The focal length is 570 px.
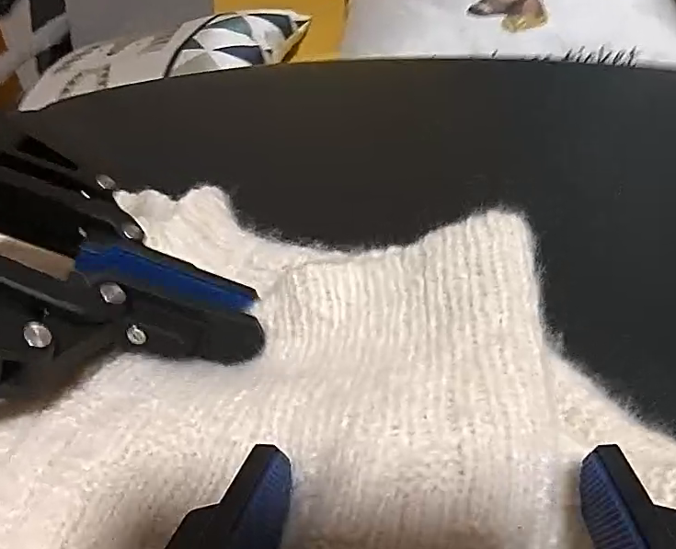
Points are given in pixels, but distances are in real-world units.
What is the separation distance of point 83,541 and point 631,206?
226 millimetres

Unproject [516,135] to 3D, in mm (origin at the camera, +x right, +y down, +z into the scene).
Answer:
(87, -70, 266)

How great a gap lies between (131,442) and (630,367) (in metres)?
0.146

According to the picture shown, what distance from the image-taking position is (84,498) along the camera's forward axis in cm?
12.6

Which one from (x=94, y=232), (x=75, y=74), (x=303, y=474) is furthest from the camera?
(x=75, y=74)

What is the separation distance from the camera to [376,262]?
6.89 inches

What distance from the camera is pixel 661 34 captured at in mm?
599

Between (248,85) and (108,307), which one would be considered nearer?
(108,307)

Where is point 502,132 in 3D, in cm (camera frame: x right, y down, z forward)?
(8.1, -7.2, 27.0)

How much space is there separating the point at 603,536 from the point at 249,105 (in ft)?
1.078

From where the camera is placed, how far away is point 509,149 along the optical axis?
25.8 cm

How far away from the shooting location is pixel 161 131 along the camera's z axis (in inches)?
13.96

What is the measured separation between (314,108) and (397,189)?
4.37 inches

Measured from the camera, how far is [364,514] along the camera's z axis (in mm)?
110

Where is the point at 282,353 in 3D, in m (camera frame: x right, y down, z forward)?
(-0.016, 0.023, 0.164)

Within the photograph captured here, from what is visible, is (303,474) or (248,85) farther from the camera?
(248,85)

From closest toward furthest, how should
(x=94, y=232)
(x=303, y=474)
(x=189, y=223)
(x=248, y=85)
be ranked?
(x=303, y=474) → (x=94, y=232) → (x=189, y=223) → (x=248, y=85)

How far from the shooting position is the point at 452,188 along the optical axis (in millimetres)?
240

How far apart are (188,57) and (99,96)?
0.340m

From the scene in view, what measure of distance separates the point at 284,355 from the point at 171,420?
0.038 meters

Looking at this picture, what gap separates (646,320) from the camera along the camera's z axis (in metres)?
0.165

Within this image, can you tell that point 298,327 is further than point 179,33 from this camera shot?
No

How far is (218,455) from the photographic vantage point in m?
0.133
